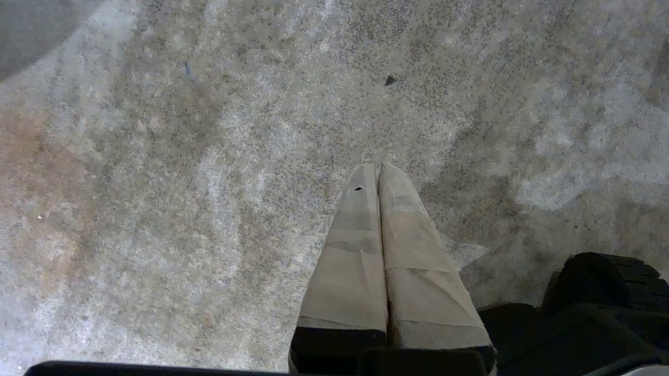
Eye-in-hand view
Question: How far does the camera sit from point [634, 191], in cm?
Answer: The camera is 47.3 centimeters from point [634, 191].

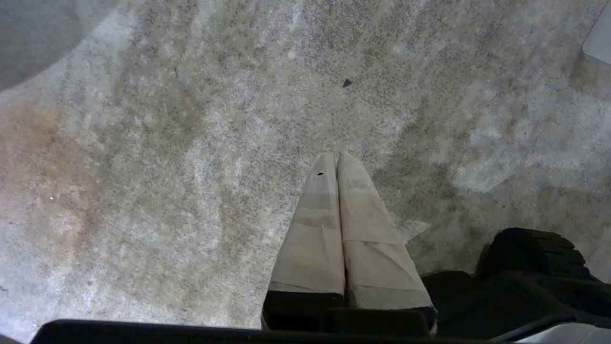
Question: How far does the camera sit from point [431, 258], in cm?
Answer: The camera is 52.3 centimeters from point [431, 258].

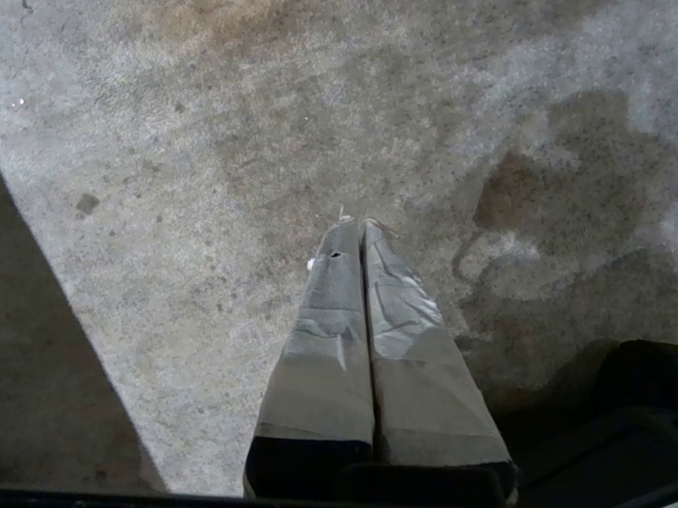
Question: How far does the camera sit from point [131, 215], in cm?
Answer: The camera is 47.7 centimeters from point [131, 215].

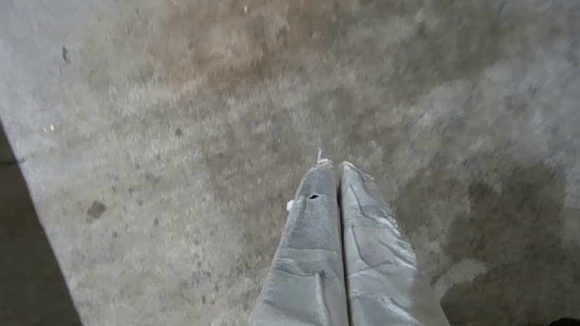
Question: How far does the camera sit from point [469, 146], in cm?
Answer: The camera is 56.1 centimeters from point [469, 146].

